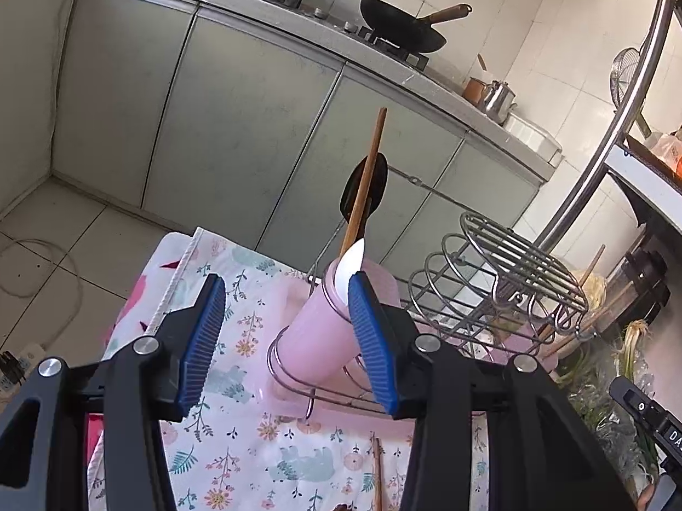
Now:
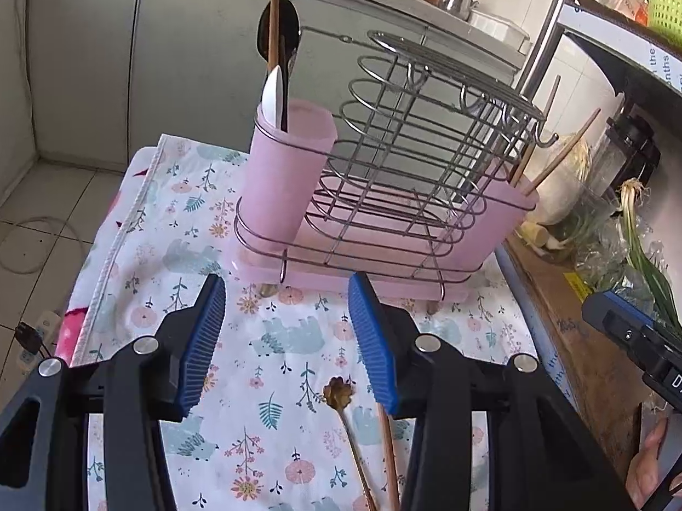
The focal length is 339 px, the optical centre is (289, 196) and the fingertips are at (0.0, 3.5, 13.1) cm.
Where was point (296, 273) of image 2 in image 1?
[320, 409]
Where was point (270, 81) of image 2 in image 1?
[350, 251]
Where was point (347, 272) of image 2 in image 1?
[367, 412]
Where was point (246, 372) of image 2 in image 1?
[259, 494]
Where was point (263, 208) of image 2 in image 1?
[303, 357]
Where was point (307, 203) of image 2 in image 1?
[348, 359]
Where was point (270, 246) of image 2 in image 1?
[301, 387]
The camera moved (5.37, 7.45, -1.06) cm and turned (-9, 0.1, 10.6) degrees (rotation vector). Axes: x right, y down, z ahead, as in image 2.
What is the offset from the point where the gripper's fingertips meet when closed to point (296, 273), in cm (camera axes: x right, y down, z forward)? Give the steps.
Same point in image 1: (320, 409)
Lens distortion: too large to triangulate
Depth by eye ≈ 29.9 cm
Right of the camera = (x − centre x) × depth / focal length = (296 − 289) × 29.9 / 339 = 0.6 cm
Down from the camera = (y − centre y) × depth / focal length = (273 − 196) × 29.9 / 339 = 6.8 cm
From the fingertips = (right, down, depth) − fingertips = (0.6, 6.8, 29.9) − (0.0, 3.5, 13.1) = (0.6, 3.3, 16.8) cm
If I closed now, would that point be between the fingertips? no
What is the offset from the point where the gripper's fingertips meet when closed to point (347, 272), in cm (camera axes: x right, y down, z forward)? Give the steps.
Same point in image 1: (367, 412)
Lens distortion: too large to triangulate
Depth by eye ≈ 30.9 cm
Right of the camera ≈ 5.4 cm
Down from the camera ≈ 7.2 cm
From the fingertips = (right, down, depth) − fingertips = (5.4, 7.2, 30.9) − (0.0, 3.5, 13.1) = (5.4, 3.7, 17.8) cm
If I closed now, would that point be between the fingertips? no
